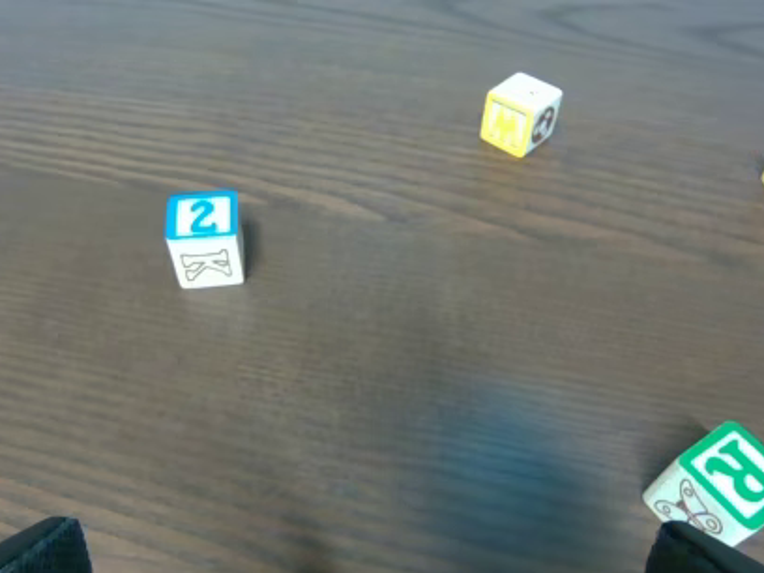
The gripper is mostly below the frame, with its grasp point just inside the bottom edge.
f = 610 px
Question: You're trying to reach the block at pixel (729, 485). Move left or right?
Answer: Right

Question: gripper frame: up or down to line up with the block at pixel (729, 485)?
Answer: Down

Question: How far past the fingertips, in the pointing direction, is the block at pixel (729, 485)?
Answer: 8.1 centimetres

